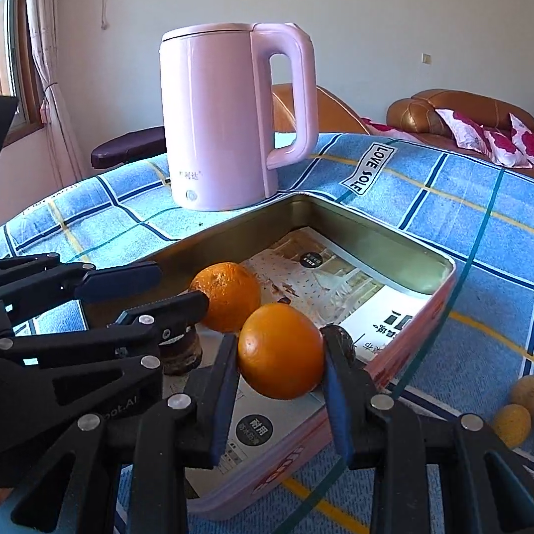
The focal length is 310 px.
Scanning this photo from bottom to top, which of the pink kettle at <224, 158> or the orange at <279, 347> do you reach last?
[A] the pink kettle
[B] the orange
[A] the pink kettle
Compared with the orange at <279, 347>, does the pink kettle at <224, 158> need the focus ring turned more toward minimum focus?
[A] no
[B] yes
[A] no
